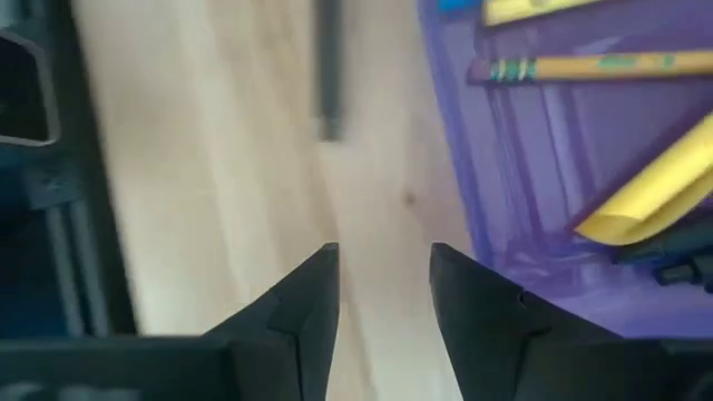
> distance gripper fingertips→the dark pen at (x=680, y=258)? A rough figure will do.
0.09 metres
